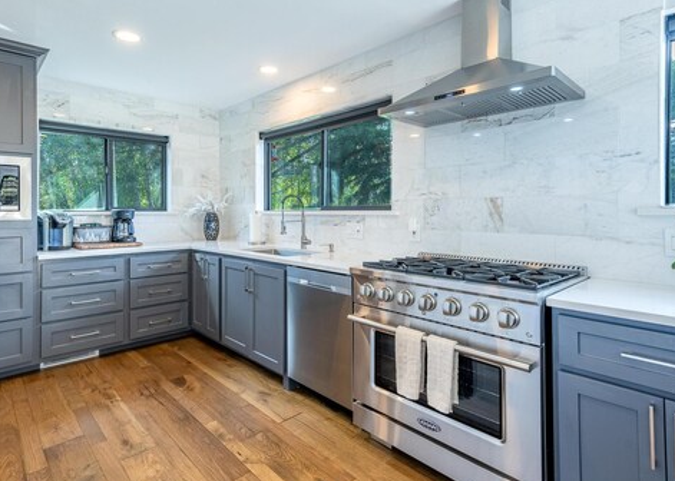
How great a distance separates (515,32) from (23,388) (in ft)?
12.4

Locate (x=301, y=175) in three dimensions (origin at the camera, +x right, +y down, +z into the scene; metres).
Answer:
(-0.35, -0.63, 3.68)

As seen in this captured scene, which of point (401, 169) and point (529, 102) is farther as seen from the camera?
point (401, 169)

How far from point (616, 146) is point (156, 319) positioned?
350 cm

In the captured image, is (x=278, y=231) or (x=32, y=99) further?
(x=278, y=231)

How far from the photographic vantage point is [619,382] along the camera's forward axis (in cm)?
139

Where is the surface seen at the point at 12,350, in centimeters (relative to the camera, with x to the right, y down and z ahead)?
(-231, 76, 273)

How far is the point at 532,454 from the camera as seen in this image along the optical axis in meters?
1.57

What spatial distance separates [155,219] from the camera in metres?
4.03

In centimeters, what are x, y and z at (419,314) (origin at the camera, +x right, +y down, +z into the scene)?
(37, 33, 187)

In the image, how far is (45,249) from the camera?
312cm

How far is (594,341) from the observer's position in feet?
4.68

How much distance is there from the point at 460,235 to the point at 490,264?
35 cm

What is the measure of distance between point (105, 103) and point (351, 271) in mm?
3131

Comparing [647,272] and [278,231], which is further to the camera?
[278,231]

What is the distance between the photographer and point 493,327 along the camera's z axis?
1633mm

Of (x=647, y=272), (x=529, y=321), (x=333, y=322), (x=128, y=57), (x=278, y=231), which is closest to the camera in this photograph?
(x=529, y=321)

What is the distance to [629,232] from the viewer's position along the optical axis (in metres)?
1.86

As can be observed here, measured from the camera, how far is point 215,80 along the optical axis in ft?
11.3

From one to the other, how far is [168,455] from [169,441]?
12 centimetres

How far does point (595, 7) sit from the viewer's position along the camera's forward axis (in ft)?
6.16

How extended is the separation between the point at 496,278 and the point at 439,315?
299mm

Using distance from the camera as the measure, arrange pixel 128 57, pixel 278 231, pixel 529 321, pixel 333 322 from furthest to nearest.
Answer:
pixel 278 231
pixel 128 57
pixel 333 322
pixel 529 321
